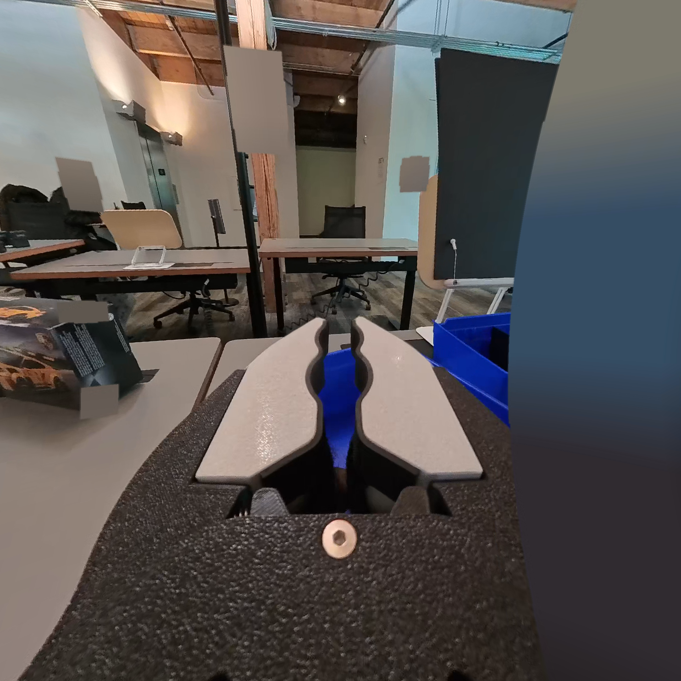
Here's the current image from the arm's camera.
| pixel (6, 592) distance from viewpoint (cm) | 23.3 |
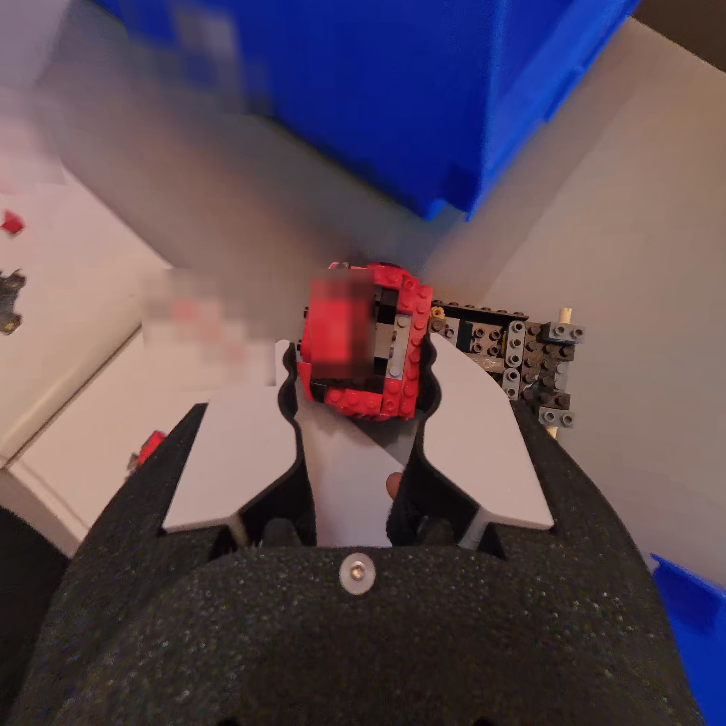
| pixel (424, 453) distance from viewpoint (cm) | 7.4 |
